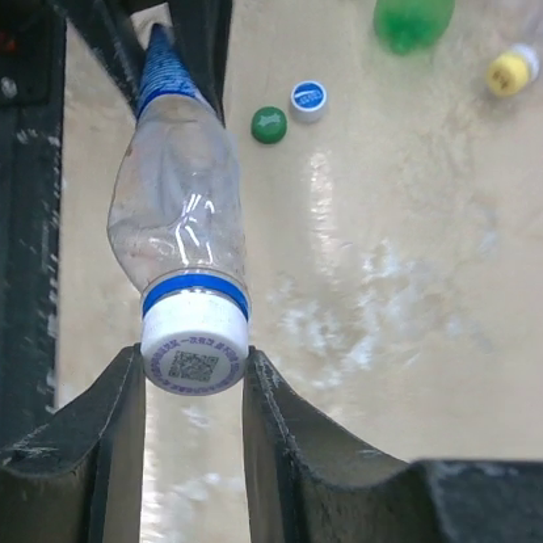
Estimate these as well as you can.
Q: If the arm adds an item to the left end of the row formed by the green cap at (x=270, y=120) and the green bottle at (x=413, y=12), which one does it go next to, the green cap at (x=270, y=120) or the green bottle at (x=413, y=12)?
A: The green cap
Q: Sweeping the green bottle at (x=413, y=12) farther from the green cap at (x=270, y=120): fingers go on which side of the green bottle at (x=413, y=12), right or left, in the camera view?
A: Left
Q: If the photo is cropped starting at the upper edge, would the green bottle at (x=413, y=12) be removed before the green cap at (x=270, y=120)?
A: Yes
